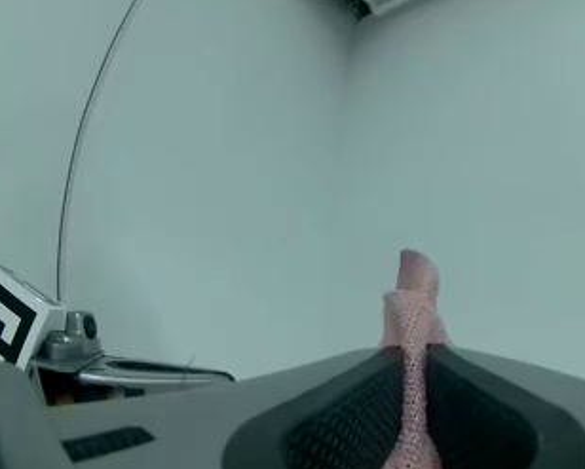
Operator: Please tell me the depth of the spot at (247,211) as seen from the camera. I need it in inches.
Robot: approximately 33.7 inches
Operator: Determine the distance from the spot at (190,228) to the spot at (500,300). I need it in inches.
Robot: approximately 30.1 inches
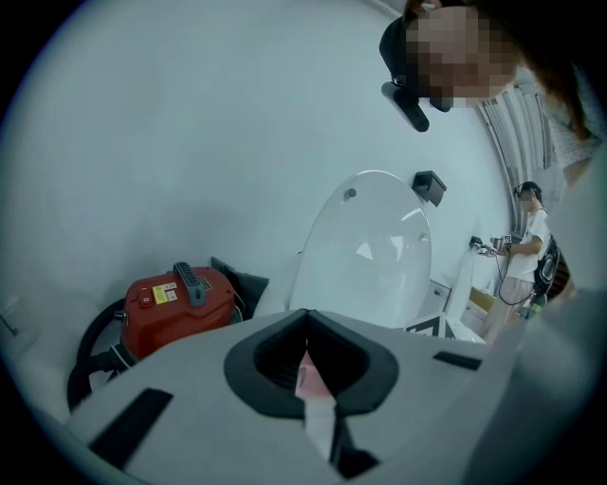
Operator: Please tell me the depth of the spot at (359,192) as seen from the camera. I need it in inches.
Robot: approximately 9.7 inches
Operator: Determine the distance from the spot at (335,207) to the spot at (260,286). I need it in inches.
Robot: approximately 14.8 inches
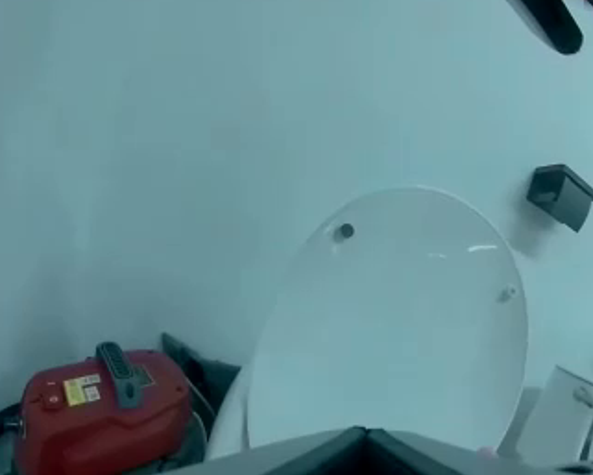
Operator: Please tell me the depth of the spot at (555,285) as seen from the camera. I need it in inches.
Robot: approximately 24.1 inches
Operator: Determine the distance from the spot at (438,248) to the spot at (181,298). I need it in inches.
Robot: approximately 22.7 inches
